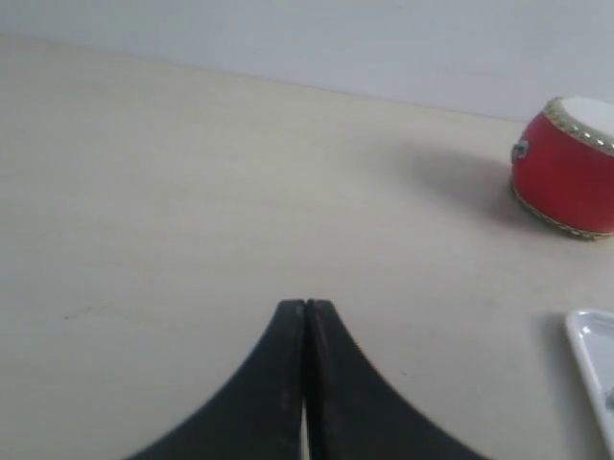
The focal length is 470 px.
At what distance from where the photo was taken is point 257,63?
64.3cm

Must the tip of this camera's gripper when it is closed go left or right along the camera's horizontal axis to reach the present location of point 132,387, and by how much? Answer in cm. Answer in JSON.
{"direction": "left", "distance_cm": 10.0}

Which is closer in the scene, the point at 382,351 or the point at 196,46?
the point at 382,351

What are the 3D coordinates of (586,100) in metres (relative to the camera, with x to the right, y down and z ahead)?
(0.284, -0.110, 0.482)

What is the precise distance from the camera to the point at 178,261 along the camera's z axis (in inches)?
13.96

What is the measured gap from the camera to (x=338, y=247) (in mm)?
398

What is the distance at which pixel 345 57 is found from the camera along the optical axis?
2.099ft

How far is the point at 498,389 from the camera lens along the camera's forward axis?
1.032 ft

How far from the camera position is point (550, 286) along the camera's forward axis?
40.7 cm

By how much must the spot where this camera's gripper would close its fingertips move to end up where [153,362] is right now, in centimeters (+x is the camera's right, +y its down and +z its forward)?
(-9.3, 6.1, 16.7)

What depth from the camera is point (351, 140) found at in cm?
55.5

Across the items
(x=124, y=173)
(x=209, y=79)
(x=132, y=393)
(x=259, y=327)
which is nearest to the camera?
(x=132, y=393)

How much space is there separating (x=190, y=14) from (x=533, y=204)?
463mm

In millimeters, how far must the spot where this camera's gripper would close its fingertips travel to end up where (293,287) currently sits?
236

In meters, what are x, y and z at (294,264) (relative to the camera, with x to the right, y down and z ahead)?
(-0.009, 0.045, 0.373)

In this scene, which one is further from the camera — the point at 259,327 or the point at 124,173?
the point at 124,173

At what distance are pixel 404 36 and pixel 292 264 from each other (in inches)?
15.51

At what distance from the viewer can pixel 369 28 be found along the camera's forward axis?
61.4cm

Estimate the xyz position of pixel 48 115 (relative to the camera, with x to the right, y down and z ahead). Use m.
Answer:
(-0.259, -0.094, 0.480)

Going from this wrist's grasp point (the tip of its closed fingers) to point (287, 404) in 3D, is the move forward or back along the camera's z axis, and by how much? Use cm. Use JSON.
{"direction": "back", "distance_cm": 4.7}

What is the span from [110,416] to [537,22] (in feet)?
2.109

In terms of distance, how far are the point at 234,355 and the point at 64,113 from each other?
0.336 metres

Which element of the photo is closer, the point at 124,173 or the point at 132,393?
the point at 132,393

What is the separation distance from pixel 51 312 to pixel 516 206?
0.437 m

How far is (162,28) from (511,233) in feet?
1.589

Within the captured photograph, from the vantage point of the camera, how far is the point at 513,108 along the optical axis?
2.274 ft

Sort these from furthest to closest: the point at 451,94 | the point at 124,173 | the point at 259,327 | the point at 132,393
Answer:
the point at 451,94 > the point at 124,173 > the point at 259,327 > the point at 132,393
